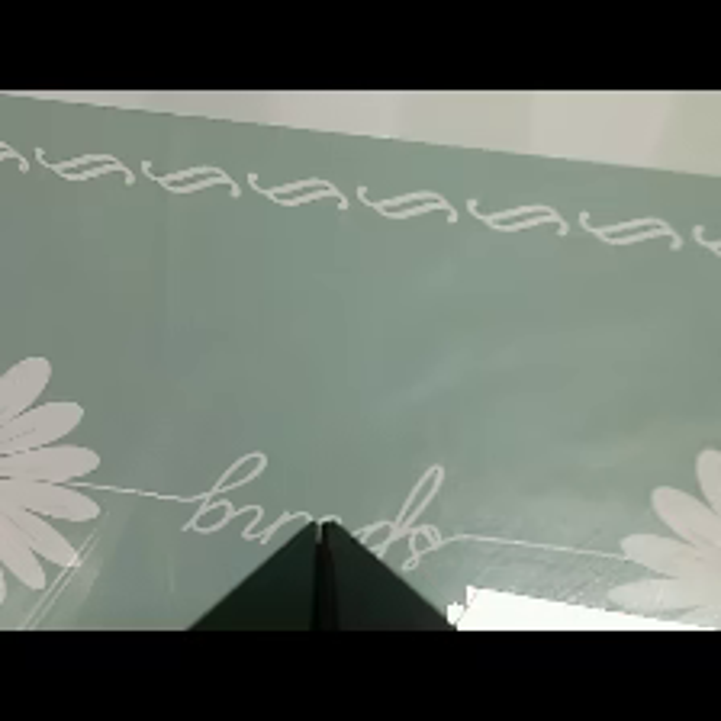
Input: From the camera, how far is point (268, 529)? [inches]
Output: 11.7 inches.
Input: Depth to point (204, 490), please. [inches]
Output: 11.5 inches.
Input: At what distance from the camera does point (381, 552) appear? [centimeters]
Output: 29.7 centimeters.
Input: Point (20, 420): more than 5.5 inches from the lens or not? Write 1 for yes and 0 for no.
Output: 1
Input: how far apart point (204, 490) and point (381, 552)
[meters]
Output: 0.075 meters.
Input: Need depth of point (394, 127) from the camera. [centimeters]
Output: 23.8 centimeters.
